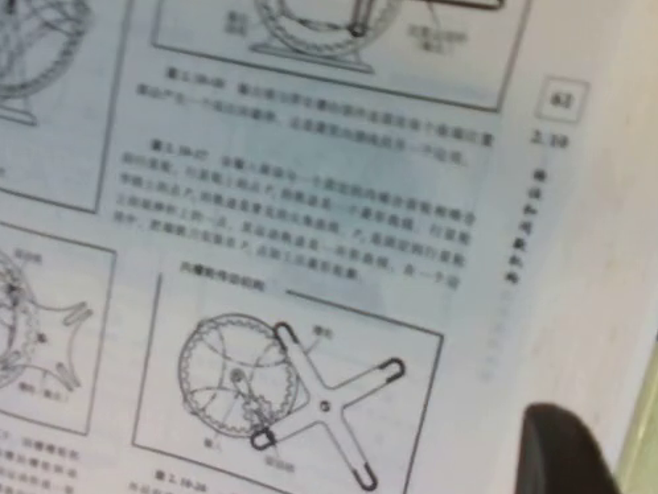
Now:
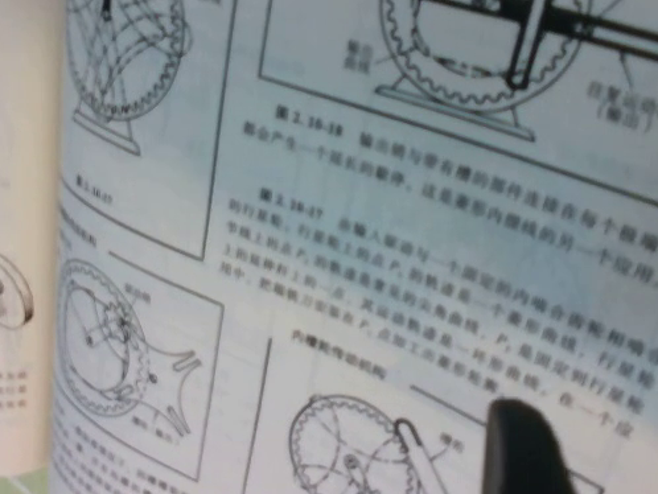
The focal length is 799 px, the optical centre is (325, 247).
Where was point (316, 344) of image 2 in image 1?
[202, 271]
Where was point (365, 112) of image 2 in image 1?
[242, 66]
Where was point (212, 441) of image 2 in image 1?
[101, 389]
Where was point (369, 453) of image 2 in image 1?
[252, 363]
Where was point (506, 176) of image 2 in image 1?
[353, 102]
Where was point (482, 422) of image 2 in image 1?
[347, 306]
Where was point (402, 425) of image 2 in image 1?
[280, 329]
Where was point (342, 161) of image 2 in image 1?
[224, 108]
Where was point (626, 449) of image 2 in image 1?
[456, 298]
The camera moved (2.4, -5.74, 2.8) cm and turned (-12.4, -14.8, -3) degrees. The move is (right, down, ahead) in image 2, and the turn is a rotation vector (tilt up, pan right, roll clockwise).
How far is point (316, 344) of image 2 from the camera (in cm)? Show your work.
In image 1: (202, 271)
Lens distortion: small
Corrected for the turn = (202, 271) rotated by (12.4, 14.8, 3) degrees = (414, 95)
Shift in y = 95 - 344 = -249 px
Pixels from centre = 95 - 247 = -152 px
Depth = (focal length * move down - pixels from centre * move ahead) / shift = (799 * (-5.74) - (-152) * 2.8) / (-249) = (-4586.26 - (-425.6)) / (-249) = -4160.66 / (-249) = 16.7 cm
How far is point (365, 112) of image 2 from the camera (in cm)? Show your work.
In image 1: (242, 66)
Lens distortion: small
Corrected for the turn = (242, 66) rotated by (12.4, 14.8, 3) degrees = (467, -131)
Shift in y = -131 - 112 = -243 px
Pixels from centre = -131 - 247 = -378 px
Depth = (focal length * move down - pixels from centre * move ahead) / shift = (799 * (-5.74) - (-378) * 2.8) / (-243) = (-4586.26 - (-1058.4)) / (-243) = -3527.86 / (-243) = 14.5 cm
